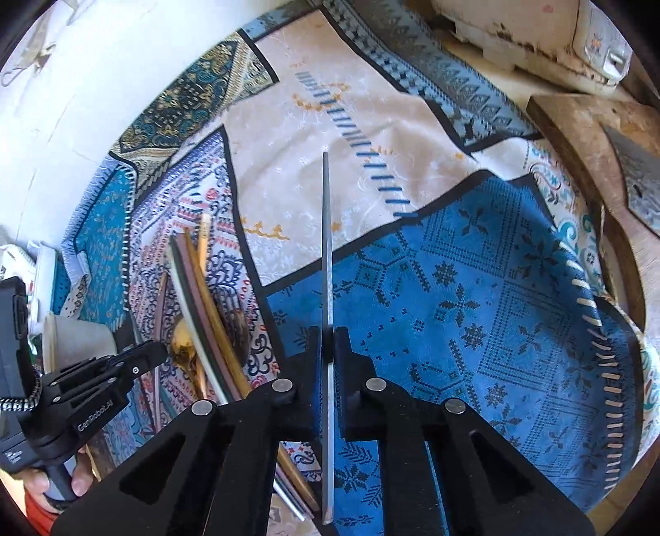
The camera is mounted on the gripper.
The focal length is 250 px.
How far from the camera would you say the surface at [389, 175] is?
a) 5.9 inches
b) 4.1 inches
a)
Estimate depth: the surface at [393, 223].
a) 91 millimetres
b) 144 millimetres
b)
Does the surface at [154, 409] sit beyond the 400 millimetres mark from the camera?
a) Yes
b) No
b)
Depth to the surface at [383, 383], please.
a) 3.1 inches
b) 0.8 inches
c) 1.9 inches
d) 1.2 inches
a)
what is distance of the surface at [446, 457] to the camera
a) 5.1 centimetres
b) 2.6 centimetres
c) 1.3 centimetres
a)
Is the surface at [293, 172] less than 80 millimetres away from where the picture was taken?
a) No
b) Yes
a)
